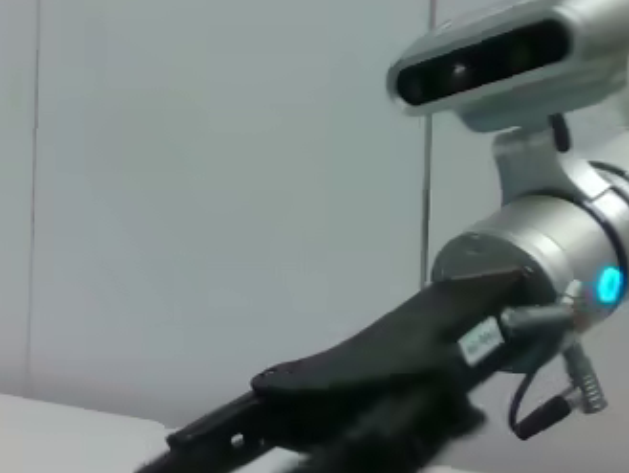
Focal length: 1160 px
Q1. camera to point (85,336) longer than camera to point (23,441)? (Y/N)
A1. Y

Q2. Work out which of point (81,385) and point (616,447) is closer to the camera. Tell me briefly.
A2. Pretty sure it's point (616,447).

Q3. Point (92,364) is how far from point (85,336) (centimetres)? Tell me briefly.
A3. Looks like 2.7 cm.

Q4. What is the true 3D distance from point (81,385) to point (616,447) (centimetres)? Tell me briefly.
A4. Looks like 46.6 cm.

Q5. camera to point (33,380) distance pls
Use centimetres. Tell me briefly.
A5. Approximately 108.6 cm.

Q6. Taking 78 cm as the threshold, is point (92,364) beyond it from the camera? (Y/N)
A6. Y

